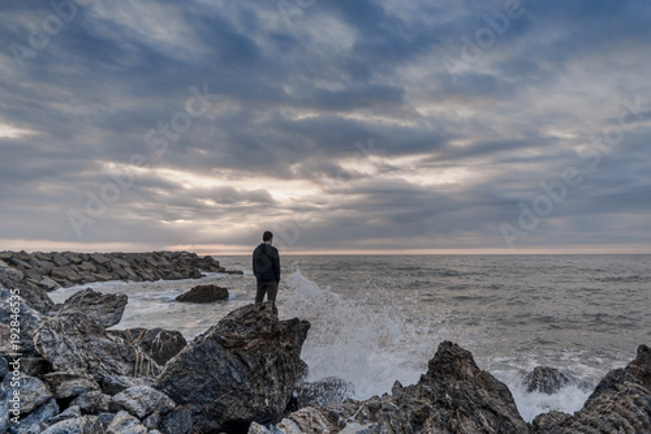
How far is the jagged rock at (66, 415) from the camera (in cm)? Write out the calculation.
Edge pixels: (47, 421), (81, 411)
True size: about 38.3 cm
Apparent size = sqrt((81 - 47)^2 + (421 - 411)^2) = 35 px
Focal length: about 380 px
Distance = focal length * true size / apparent size = 380 * 38.3 / 35 = 415.8 cm
